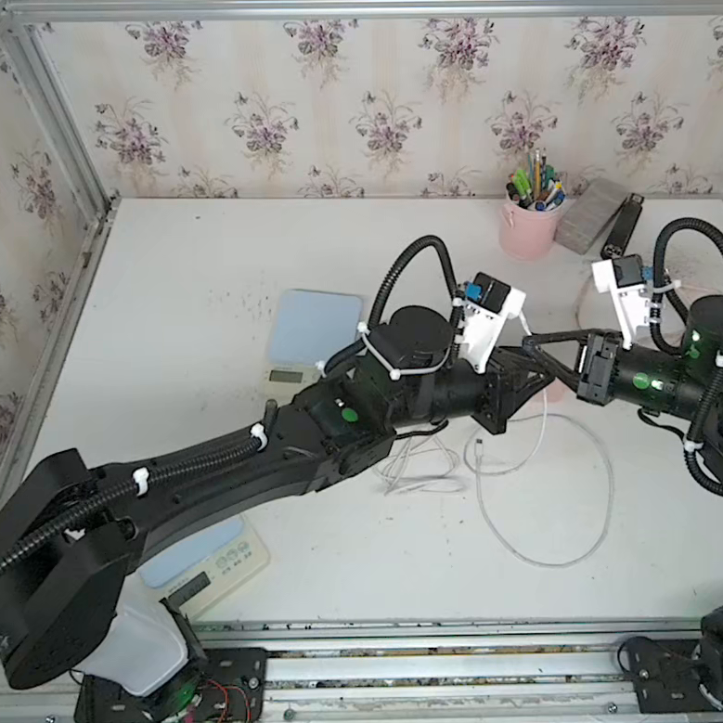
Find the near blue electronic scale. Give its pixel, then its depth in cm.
(205, 570), 80.3 cm
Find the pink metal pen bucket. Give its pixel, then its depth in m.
(527, 235), 1.110 m
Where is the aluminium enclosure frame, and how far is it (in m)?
(8, 12), 0.931 m
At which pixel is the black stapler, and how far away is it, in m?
(627, 214), 1.188 m
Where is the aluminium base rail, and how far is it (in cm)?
(341, 702), 73.4 cm
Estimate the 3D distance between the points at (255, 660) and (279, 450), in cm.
37.6
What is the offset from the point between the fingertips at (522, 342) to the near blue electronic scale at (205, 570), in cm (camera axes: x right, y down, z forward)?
-35.9, 28.0, 8.8
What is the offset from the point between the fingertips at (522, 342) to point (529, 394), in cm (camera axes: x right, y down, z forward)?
0.4, 5.2, -2.0
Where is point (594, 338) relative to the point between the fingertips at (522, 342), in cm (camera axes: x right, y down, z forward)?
6.0, -1.0, -5.8
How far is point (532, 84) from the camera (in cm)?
110.0
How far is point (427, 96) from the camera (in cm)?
111.1
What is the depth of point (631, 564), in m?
0.830
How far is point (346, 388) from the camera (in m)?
0.631
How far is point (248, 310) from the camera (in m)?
1.068
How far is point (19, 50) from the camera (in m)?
0.980
